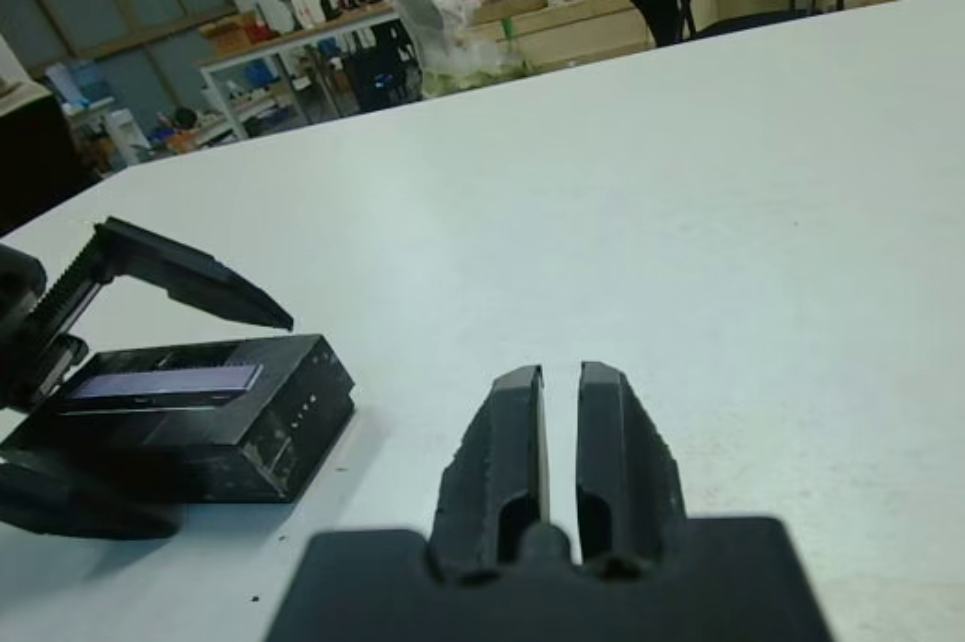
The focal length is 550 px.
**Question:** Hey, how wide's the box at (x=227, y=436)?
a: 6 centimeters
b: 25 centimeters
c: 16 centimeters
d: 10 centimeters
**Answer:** a: 6 centimeters

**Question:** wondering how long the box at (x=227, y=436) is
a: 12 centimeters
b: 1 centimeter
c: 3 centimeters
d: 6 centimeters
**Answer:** a: 12 centimeters

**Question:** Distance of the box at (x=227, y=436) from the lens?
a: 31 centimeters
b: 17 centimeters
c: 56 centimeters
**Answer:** b: 17 centimeters

